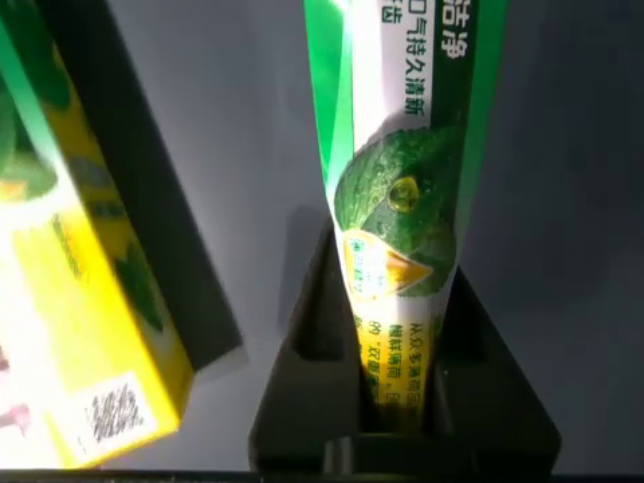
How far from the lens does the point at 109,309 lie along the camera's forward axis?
124 millimetres

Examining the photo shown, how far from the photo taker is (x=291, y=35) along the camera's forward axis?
0.545 ft

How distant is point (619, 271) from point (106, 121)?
0.723 feet

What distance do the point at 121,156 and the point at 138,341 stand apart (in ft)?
0.25

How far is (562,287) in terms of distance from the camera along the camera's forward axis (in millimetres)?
188

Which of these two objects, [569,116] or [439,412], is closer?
[439,412]

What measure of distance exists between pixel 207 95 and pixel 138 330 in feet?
0.29

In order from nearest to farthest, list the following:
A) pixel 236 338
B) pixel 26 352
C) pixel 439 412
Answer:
pixel 439 412 < pixel 26 352 < pixel 236 338

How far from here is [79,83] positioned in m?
0.16

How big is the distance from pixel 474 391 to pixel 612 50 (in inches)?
6.97

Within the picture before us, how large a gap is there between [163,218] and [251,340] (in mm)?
58

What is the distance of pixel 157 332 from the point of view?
0.475 ft

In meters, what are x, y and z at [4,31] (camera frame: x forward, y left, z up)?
(0.117, 0.081, 0.054)

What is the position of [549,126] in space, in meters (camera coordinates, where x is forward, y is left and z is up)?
(0.180, -0.096, 0.049)

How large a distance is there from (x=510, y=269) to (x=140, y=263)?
14.7 cm

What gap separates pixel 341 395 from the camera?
2.86 inches

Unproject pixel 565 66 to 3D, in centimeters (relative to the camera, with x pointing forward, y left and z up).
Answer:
(17.7, -10.2, 7.3)

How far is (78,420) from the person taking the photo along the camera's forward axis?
0.411ft

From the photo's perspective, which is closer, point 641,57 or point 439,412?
point 439,412

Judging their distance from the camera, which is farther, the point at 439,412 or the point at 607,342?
the point at 607,342

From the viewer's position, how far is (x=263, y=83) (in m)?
0.17

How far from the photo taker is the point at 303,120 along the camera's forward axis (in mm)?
169

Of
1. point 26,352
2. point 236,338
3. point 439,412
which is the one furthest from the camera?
point 236,338
